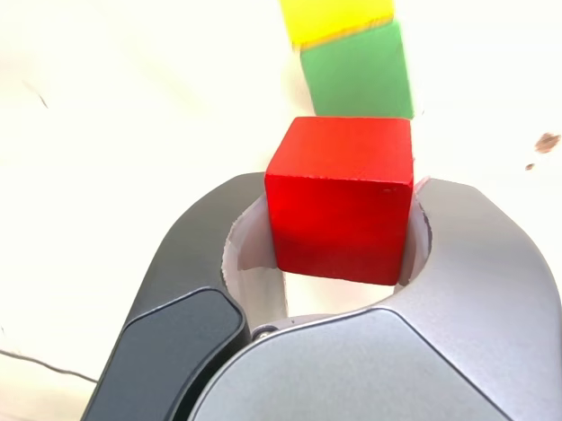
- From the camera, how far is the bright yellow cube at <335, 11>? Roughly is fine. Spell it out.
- Thirteen centimetres
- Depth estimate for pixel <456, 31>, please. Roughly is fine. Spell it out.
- Sixteen centimetres
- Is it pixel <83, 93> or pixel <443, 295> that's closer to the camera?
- Pixel <443, 295>
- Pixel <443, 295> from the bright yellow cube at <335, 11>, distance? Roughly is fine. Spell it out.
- Eleven centimetres
